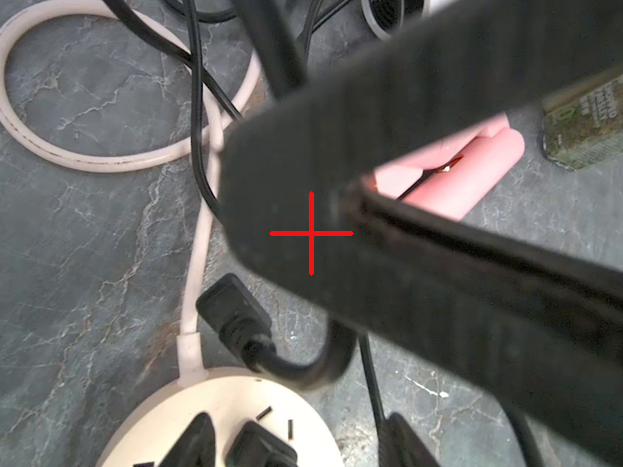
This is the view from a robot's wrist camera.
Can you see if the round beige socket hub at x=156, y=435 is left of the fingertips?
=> yes
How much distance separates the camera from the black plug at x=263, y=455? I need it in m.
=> Close to 0.137 m.
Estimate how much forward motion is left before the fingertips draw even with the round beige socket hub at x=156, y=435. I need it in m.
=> I'd say 0.027 m.
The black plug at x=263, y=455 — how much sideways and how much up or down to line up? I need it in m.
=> Shift it 0.014 m to the left and 0.048 m down.
